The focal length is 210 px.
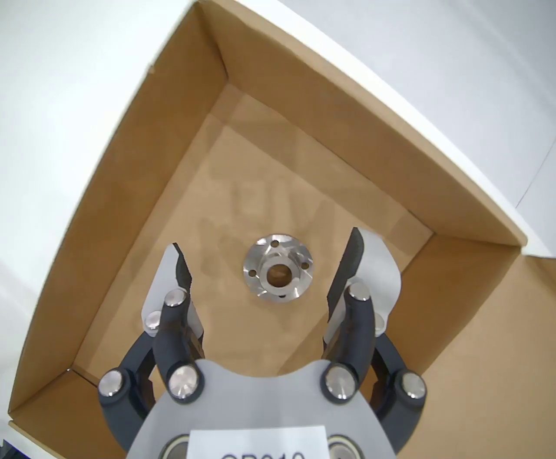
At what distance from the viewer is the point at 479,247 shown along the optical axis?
0.438ft

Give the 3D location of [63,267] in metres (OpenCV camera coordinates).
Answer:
(-0.119, 0.025, 0.115)

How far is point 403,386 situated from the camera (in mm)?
65

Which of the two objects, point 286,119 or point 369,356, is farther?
point 286,119

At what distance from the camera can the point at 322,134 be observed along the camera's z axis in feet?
0.50

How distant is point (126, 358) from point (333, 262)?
14.3 centimetres

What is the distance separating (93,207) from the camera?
112mm

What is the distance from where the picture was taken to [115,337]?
0.17 m

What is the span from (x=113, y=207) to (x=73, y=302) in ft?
0.25

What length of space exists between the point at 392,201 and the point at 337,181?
0.05 meters

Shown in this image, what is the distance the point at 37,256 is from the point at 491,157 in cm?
43.8

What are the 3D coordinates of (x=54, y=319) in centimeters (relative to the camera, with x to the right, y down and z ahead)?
(-14.4, 6.4, 13.0)

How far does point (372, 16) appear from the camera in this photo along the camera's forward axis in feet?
0.61

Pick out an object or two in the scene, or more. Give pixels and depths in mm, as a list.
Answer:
- round metal flange [278,272]: 168 mm

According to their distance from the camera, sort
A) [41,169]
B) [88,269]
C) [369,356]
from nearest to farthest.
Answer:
1. [369,356]
2. [88,269]
3. [41,169]

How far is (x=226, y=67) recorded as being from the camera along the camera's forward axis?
0.15 metres

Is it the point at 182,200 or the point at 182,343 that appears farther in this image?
the point at 182,200

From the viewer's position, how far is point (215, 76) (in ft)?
0.47
